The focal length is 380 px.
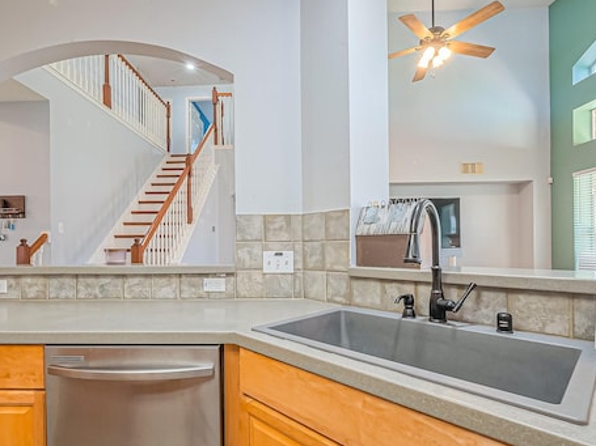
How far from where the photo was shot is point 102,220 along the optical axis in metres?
5.06

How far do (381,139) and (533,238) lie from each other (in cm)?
483

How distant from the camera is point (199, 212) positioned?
5634 millimetres

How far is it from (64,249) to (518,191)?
243 inches

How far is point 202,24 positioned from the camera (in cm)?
198

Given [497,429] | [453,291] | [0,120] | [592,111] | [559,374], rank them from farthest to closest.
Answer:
[592,111], [0,120], [453,291], [559,374], [497,429]

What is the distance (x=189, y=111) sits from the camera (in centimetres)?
831

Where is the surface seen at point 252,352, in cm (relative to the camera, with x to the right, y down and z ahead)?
(-14, 38, 111)

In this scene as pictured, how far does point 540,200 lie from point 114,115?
6186mm

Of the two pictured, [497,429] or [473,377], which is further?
[473,377]

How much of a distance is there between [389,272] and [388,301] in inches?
4.4

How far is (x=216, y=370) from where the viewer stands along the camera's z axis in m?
1.18

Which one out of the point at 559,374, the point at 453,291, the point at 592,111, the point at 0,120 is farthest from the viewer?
the point at 592,111

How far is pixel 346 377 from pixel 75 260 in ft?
14.6

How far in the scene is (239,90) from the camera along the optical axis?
1.95m

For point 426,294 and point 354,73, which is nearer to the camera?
point 426,294

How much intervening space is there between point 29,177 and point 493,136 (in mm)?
5943

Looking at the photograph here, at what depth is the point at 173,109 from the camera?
27.6ft

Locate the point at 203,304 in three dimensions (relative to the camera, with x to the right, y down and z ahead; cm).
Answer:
(-44, 38, 175)

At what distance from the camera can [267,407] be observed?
1055 mm

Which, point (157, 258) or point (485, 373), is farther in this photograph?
point (157, 258)

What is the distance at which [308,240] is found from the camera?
1858 mm

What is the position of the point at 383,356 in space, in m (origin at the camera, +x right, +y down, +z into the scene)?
(0.29, 0.46, 1.32)
